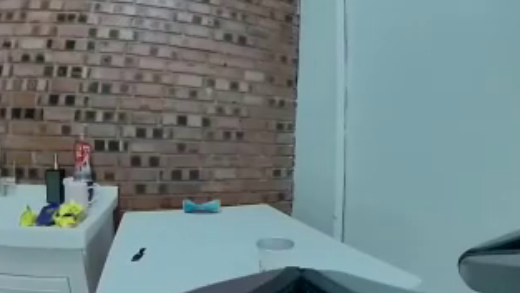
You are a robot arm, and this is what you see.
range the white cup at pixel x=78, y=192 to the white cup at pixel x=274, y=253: 76.1 cm
